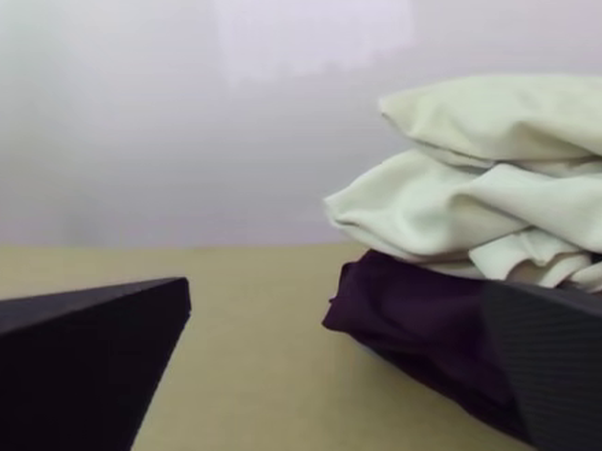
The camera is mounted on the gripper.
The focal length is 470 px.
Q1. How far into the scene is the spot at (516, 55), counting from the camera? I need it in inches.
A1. 22.0 in

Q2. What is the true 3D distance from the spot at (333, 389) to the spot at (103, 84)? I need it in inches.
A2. 27.4 in

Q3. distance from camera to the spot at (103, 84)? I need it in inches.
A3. 30.4 in

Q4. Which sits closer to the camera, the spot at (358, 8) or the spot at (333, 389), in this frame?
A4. the spot at (333, 389)

